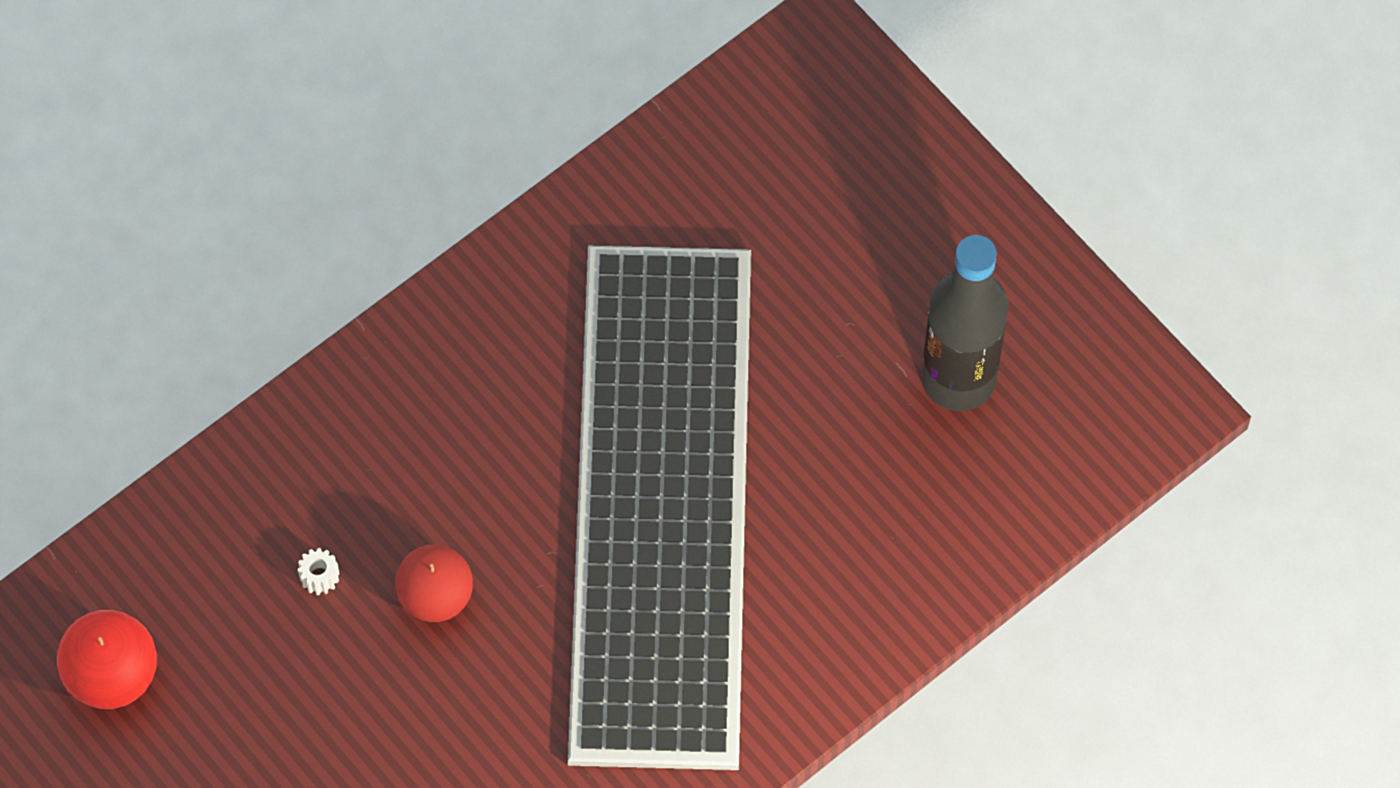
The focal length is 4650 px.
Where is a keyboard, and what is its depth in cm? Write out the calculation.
Position in the image: (661, 509)
Edges: (578, 505), (744, 509)
Size in the image = √((744 − 578)² + (509 − 505)²) = 166 px
Actual size ≈ 12.9 cm
Distance = focal length × actual size / size in the image = 4650 × 12.9 / 166 = 361.4 cm
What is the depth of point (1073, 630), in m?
4.242
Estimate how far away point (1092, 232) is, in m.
4.400
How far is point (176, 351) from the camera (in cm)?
434.7
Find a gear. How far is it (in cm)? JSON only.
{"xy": [316, 563], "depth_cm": 360.8}
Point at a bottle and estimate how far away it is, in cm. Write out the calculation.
Position in the image: (965, 329)
Edges: (928, 317), (1004, 328)
Size in the image = √((1004 − 928)² + (328 − 317)²) = 77 px
Actual size ≈ 5.9 cm
Distance = focal length × actual size / size in the image = 4650 × 5.9 / 77 = 356.3 cm
